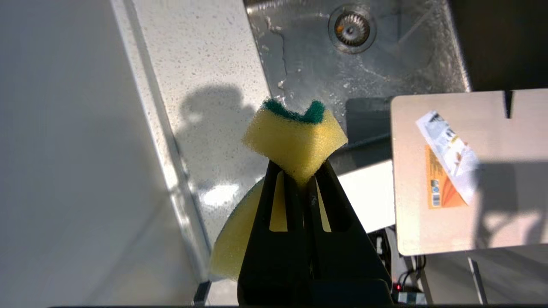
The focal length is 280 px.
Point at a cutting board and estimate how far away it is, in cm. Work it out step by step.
Pixel: (492, 201)
Edges: (468, 93), (476, 248)
Size in pixels = √((476 - 468)² + (248 - 93)²) = 155 px
Physical size ≈ 24.6 cm
Distance = focal length × physical size / size in pixels = 280 × 24.6 / 155 = 44.4 cm
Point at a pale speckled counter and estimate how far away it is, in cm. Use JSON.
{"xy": [205, 64], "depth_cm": 39.7}
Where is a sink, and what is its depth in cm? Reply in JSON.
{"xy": [432, 64], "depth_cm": 65.8}
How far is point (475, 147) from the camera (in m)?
0.436
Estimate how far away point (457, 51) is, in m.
0.656
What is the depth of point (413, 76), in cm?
65.6
